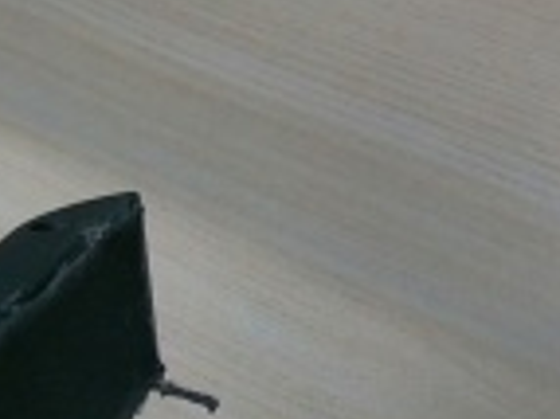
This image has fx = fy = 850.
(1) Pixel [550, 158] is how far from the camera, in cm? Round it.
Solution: ~16 cm
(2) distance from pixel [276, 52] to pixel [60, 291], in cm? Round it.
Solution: ~12 cm
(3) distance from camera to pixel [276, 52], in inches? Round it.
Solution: ~8 in
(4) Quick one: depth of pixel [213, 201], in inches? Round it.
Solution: ~7 in
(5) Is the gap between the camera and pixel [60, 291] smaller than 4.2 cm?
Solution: no
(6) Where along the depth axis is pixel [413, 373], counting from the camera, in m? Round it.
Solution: ~0.16 m
